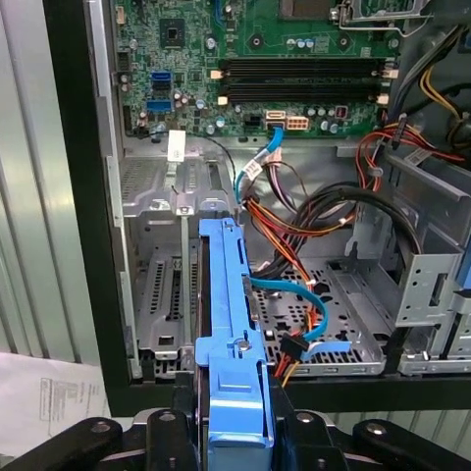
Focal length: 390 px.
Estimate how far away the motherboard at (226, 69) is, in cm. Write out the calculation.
Physical size ≈ 23.6 cm
Opposite edges: (118, 69), (394, 69)
Apparent size = 394 − 118 = 276 px
Depth = focal length × physical size ÷ apparent size = 390 × 23.6 ÷ 276 = 33.3 cm
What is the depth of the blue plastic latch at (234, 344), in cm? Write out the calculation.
Physical size ≈ 2.5 cm
Opposite edges: (195, 349), (263, 342)
Apparent size = √((263 − 195)² + (349 − 342)²) = 68 px
Depth = focal length × physical size ÷ apparent size = 390 × 2.5 ÷ 68 = 14.3 cm
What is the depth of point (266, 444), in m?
0.11
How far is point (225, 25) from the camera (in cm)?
32.3
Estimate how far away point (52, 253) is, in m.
0.44
